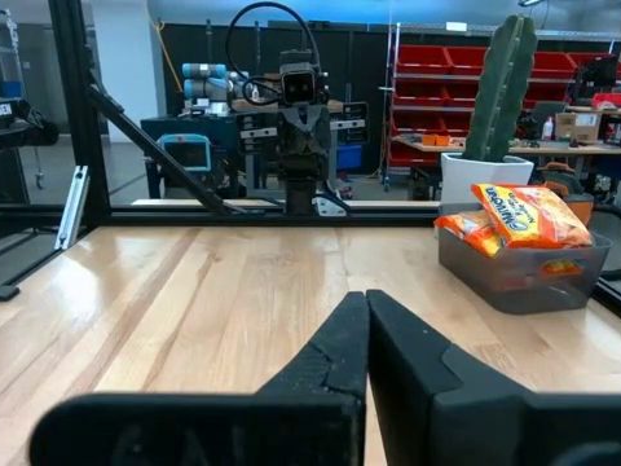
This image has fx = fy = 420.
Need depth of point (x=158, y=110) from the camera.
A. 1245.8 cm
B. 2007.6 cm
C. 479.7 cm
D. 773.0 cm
C.
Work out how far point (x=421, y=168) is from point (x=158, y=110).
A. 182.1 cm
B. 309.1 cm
B.
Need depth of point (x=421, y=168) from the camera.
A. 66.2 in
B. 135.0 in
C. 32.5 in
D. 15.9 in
B.
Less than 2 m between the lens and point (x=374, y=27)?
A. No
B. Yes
A.
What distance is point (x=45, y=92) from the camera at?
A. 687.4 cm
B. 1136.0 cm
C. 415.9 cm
C.
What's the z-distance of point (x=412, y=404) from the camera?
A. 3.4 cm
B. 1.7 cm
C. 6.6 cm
C.
